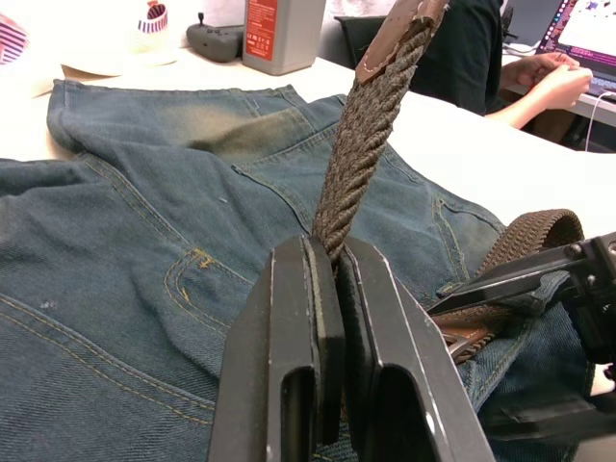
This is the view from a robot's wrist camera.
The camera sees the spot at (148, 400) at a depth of 6.8in.
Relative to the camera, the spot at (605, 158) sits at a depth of 21.3in.
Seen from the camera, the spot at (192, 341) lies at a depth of 7.6in.
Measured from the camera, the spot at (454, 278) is 10.3in away.
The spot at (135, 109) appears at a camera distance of 16.0in.
